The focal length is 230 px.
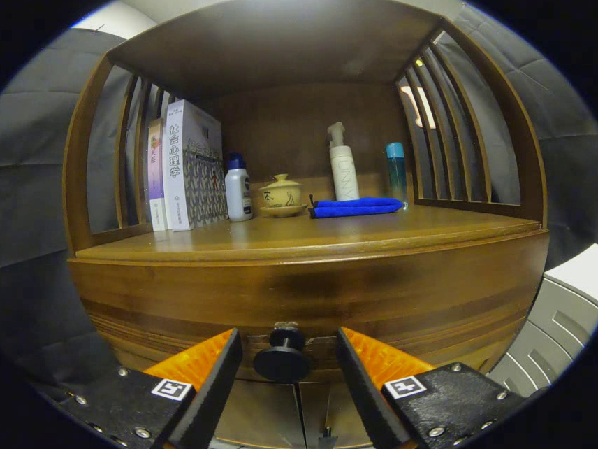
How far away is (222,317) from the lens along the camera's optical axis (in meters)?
0.160

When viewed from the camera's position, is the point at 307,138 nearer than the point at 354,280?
No

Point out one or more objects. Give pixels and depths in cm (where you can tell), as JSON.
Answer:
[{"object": "saucer", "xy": [284, 212], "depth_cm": 38.0}, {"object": "worktop", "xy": [267, 237]}, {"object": "wooden cabinet", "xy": [308, 289], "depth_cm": 15.4}, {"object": "blue cap", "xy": [235, 161], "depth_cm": 37.4}]

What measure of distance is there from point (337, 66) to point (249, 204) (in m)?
0.396

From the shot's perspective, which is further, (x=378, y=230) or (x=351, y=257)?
(x=378, y=230)

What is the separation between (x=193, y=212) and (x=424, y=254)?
12.34 inches

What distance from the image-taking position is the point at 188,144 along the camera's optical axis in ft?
1.032

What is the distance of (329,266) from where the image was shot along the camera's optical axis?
152 mm

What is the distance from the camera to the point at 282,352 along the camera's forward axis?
11.4 centimetres

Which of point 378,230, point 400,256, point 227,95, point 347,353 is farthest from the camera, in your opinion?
point 227,95

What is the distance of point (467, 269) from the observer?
14.8cm

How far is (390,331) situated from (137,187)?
415mm

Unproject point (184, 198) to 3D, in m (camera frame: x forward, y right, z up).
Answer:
(0.306, -0.168, 0.046)

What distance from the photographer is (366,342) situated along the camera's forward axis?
11.6 centimetres

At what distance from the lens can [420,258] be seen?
14.9 centimetres

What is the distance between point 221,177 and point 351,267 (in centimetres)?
37.7

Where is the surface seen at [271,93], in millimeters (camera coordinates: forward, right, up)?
(468, -61, 366)

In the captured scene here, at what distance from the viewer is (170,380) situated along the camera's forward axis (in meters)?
0.060
